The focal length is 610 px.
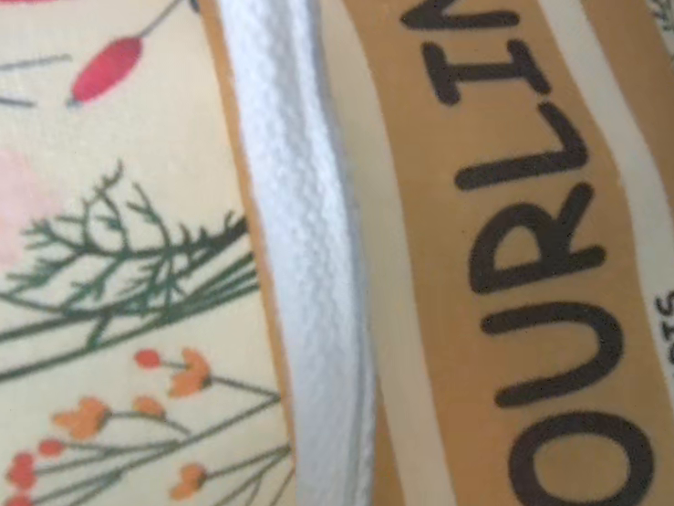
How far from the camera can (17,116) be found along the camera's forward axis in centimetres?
9.4

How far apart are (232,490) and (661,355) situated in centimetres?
8.4

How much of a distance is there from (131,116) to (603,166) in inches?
3.63

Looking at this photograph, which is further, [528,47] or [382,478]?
[528,47]

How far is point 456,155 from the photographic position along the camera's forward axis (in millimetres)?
118

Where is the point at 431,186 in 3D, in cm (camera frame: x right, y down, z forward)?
(1.8, -1.2, 11.6)

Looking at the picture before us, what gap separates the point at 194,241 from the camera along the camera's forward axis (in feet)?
0.323

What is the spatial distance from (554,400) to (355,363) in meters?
0.046

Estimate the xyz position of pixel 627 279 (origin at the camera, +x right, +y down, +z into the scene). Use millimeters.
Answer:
(58, 5, 123)

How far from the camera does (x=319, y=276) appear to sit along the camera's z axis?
89 millimetres

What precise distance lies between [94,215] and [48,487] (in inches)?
1.53

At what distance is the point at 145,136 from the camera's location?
9.8cm

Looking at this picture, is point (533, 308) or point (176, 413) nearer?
point (176, 413)

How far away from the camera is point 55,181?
0.309 ft

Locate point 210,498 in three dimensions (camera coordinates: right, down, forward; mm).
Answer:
(-20, 36, 96)

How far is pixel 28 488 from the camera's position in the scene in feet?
0.298

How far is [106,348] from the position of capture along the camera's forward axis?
0.312 feet

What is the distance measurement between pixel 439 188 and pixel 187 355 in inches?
2.14

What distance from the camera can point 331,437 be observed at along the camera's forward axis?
87 millimetres

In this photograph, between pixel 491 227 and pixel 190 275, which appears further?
pixel 491 227
